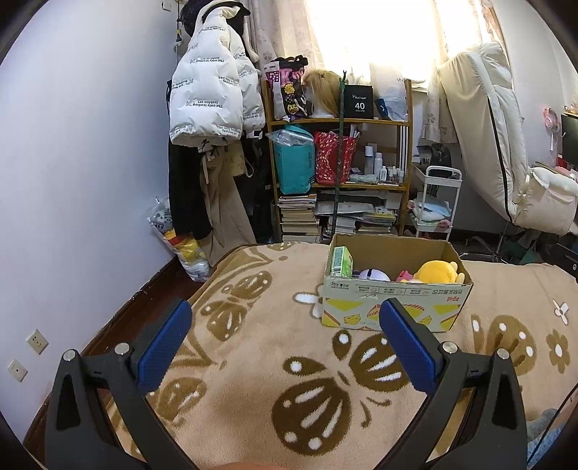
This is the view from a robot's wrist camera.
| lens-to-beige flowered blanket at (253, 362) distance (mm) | 305 |
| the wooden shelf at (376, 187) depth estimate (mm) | 1011 |
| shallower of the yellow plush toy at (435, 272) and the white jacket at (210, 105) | yellow plush toy |
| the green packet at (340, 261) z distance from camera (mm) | 384 |
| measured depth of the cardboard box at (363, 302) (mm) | 309 |
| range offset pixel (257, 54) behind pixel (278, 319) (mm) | 544 |
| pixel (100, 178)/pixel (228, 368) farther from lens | pixel (100, 178) |
